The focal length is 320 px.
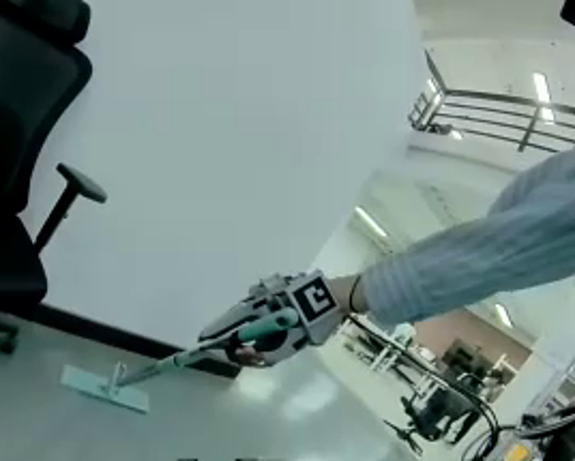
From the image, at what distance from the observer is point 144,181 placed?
121.7 centimetres

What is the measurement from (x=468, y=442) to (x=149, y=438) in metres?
2.708

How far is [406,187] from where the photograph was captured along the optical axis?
5.104 meters

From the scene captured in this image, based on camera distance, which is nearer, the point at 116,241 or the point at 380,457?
the point at 116,241

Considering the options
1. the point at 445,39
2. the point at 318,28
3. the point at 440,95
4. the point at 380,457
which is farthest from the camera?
the point at 445,39

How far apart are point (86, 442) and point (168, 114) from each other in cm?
122.1

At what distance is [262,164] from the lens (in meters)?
1.494

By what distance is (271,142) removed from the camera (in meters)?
1.484

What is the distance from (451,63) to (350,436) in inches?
260.82

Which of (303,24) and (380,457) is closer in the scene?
(303,24)

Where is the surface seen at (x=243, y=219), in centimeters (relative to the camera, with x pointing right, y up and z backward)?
(-20.3, 5.4, -153.1)

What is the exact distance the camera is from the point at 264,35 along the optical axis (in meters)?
1.301

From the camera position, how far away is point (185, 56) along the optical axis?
115.6 cm

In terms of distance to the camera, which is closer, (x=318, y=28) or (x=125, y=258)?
(x=125, y=258)

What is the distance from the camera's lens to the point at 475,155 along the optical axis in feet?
11.937

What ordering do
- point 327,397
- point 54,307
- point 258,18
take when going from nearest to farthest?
point 54,307 → point 258,18 → point 327,397

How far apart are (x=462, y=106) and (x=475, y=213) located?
1423 millimetres

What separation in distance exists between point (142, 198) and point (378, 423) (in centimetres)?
325.8

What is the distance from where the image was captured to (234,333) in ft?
1.353

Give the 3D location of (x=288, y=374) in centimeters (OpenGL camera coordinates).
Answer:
(4.4, -124.3, -265.8)

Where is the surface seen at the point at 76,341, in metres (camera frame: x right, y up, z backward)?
(-0.929, -0.470, -1.168)

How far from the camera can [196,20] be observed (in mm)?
1133

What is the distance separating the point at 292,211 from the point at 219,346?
51.24 inches
